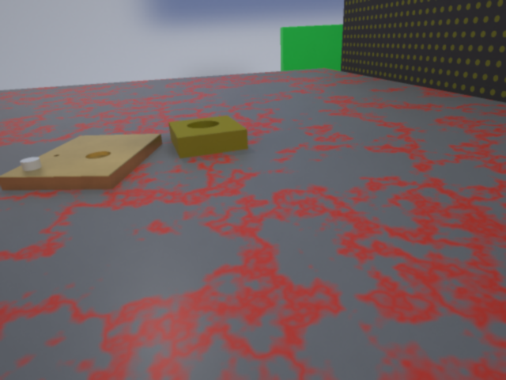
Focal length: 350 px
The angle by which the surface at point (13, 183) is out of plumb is 0°.
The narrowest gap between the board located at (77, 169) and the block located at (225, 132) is 1.1 centimeters.
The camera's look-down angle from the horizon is 24°.
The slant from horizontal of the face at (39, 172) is 2°.
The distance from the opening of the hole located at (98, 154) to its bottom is 0.4 centimeters.
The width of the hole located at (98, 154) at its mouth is 2.3 centimeters.
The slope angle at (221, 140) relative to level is 90°.
